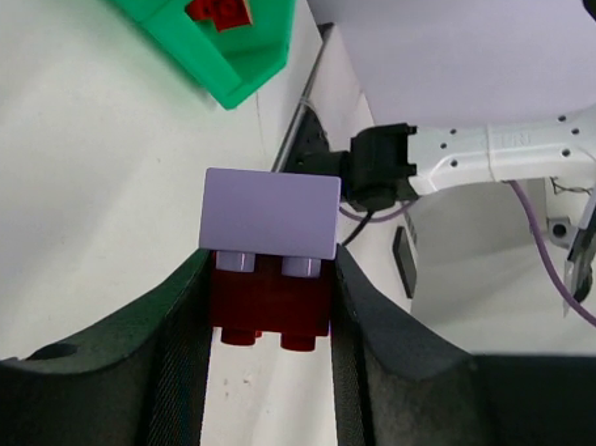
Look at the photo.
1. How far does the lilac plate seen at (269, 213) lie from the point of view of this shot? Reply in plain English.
The depth is 115 millimetres.
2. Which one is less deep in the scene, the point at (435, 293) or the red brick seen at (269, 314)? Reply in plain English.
The red brick seen at (269, 314), by the look of it.
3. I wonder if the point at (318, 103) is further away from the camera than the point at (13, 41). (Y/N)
Y
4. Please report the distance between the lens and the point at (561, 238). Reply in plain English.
910 millimetres, roughly.
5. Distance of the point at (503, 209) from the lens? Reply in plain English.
Close to 1148 millimetres.
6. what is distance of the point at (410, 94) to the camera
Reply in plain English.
Estimated at 835 millimetres.
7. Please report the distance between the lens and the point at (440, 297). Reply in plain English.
1391 millimetres from the camera.
